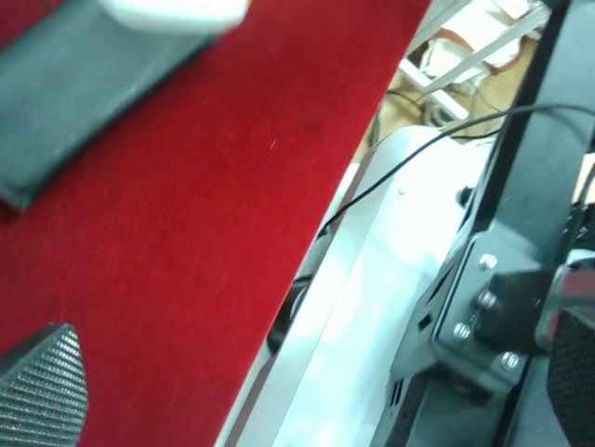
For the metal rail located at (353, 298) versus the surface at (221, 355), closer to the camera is the surface at (221, 355).
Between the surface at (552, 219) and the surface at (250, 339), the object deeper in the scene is the surface at (552, 219).
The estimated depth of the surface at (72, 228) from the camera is 35 centimeters.
